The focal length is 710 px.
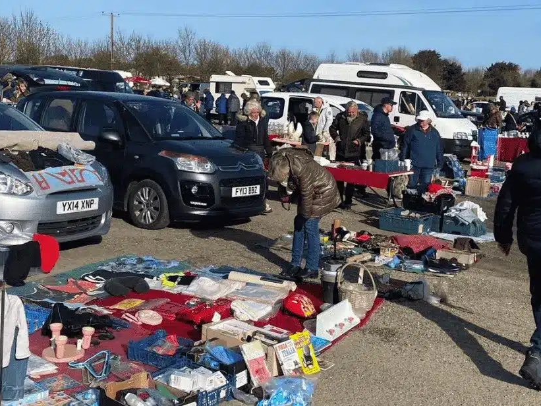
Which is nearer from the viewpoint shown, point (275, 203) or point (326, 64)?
point (275, 203)

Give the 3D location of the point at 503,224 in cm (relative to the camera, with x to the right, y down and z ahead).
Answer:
(182, 17, 558)

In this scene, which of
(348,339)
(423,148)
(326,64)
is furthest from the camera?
(326,64)

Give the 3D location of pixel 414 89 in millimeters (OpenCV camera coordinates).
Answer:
(3908, -3079, 19353)

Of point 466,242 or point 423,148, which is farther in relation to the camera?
point 423,148

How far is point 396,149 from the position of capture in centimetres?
1294

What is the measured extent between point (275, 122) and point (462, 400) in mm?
12347

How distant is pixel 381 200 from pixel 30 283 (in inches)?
319

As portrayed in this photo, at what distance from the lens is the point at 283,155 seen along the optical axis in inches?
303

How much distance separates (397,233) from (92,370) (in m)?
6.66

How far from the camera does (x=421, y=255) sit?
29.7 feet

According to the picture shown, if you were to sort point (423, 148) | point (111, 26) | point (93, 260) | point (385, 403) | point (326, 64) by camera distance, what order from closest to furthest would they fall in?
point (385, 403)
point (93, 260)
point (423, 148)
point (326, 64)
point (111, 26)

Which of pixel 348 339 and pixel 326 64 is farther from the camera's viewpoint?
pixel 326 64

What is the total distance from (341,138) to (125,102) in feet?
14.1

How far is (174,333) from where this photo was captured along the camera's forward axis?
5.99m

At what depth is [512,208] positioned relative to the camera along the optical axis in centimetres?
550

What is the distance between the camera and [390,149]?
12882 millimetres

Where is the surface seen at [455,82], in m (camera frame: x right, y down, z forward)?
(15.71, -10.24, 60.88)

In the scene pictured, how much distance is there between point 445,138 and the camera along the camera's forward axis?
62.0 feet

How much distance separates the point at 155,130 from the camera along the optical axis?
10.0m

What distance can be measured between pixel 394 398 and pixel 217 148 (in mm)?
5633

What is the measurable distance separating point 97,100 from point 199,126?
1523 millimetres

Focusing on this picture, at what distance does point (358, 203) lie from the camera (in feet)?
43.9
